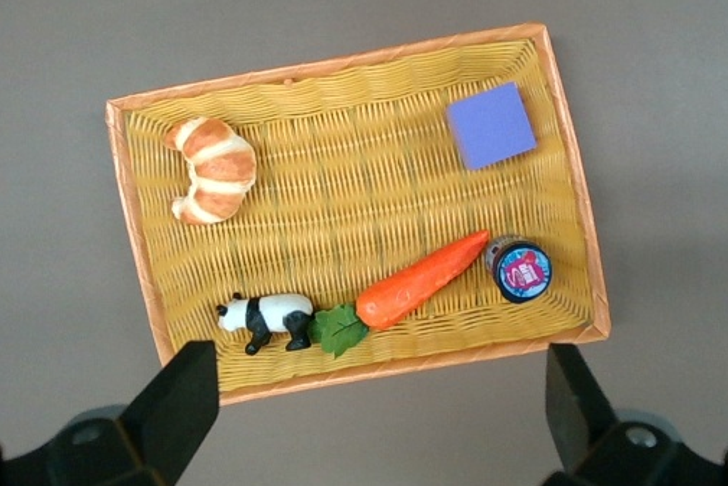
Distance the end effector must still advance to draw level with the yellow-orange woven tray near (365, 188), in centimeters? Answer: Around 38.2 centimeters.
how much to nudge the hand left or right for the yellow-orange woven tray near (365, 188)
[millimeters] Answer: 40 millimeters left.
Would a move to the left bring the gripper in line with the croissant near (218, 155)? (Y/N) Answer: Y.
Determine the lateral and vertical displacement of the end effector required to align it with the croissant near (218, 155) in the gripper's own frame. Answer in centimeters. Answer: 16.7 centimeters left, 4.2 centimeters up.
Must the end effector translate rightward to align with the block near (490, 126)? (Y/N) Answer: Y.
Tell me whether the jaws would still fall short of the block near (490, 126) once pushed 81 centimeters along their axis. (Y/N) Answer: N.
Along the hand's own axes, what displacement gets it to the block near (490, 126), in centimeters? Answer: 7.3 centimeters right, 6.7 centimeters up, 32.5 centimeters forward.
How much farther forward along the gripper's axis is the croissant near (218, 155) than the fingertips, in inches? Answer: Around 13.3 inches.
